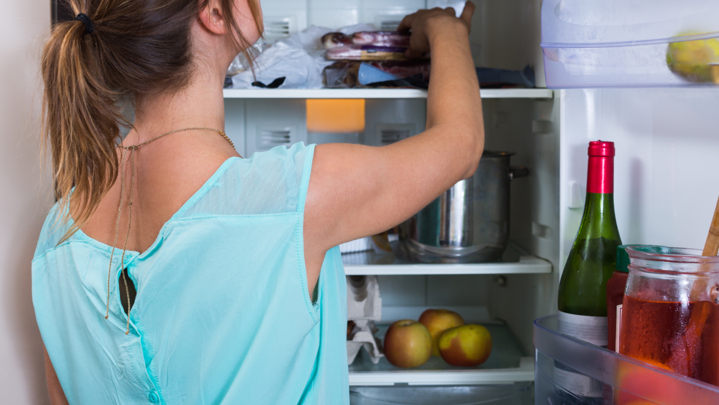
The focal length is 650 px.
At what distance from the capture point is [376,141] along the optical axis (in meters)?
1.59

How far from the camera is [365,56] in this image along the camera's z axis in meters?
1.29

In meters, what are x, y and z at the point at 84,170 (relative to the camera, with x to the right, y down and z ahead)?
(-0.32, -0.04, 0.76)

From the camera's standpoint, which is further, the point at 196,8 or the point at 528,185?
the point at 528,185

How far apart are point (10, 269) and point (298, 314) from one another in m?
0.55

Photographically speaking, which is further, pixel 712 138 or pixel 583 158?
pixel 583 158

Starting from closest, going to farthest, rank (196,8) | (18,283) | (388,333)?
(196,8), (18,283), (388,333)

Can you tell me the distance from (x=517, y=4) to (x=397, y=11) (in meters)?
0.30

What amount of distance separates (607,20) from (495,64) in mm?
697

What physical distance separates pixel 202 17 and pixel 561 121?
64 cm

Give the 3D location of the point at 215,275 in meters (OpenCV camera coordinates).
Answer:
(-0.16, 0.08, 0.73)

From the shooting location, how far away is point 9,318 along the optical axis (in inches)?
41.0

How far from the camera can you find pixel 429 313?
148 cm

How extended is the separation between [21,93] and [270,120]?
0.64 metres

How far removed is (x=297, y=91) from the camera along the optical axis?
119cm

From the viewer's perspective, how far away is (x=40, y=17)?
3.40ft

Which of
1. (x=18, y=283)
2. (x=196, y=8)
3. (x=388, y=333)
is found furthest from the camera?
(x=388, y=333)

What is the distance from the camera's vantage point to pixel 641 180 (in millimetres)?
1001

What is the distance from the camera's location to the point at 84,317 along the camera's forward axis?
2.60ft

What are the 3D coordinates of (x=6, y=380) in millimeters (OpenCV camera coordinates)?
(-554, 279, 1046)

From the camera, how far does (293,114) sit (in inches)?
61.9

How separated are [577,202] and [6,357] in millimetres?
965

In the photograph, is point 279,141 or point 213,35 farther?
point 279,141
